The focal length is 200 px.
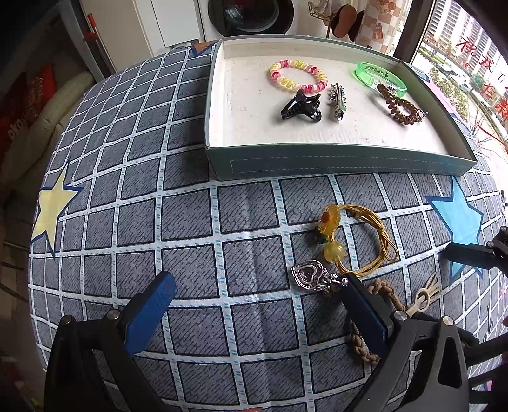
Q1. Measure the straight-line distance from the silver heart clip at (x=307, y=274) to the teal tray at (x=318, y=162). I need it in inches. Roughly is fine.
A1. approximately 3 inches

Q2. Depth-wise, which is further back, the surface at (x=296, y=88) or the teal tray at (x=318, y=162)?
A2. the surface at (x=296, y=88)

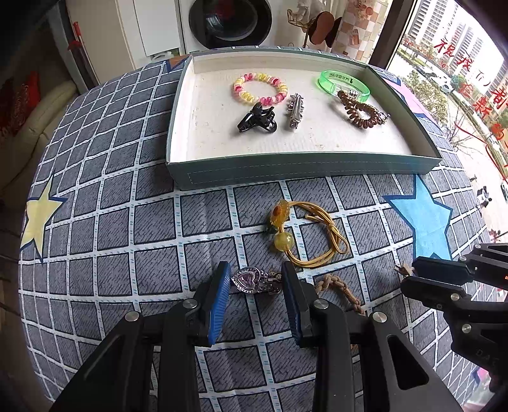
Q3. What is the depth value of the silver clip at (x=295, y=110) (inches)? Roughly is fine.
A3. approximately 7 inches

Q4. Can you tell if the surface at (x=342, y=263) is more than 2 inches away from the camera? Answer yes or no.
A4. yes

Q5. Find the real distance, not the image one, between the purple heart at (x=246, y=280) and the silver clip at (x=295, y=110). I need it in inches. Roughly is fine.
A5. approximately 7 inches

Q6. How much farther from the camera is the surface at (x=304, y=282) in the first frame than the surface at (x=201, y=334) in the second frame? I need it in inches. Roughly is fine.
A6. 2 inches

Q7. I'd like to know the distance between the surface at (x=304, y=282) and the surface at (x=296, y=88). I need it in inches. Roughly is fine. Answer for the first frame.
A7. approximately 7 inches

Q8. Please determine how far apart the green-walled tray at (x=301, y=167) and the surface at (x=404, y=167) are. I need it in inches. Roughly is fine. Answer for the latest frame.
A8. approximately 5 inches

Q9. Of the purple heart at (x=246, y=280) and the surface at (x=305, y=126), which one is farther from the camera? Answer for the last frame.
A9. the surface at (x=305, y=126)

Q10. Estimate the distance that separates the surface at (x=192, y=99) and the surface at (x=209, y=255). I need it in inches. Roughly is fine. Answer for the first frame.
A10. approximately 6 inches

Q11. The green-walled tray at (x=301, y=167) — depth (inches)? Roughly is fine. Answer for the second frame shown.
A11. approximately 6 inches

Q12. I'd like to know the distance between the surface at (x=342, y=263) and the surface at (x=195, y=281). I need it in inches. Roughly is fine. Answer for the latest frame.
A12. approximately 4 inches

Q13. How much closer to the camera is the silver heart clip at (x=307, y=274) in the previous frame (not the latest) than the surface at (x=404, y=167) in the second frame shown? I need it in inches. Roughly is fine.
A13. 2 inches

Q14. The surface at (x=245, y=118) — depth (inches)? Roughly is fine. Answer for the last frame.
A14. approximately 6 inches

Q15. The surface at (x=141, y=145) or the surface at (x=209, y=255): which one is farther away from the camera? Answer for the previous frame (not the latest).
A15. the surface at (x=141, y=145)

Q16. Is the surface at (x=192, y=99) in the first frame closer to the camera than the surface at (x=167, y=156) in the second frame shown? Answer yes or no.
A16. no

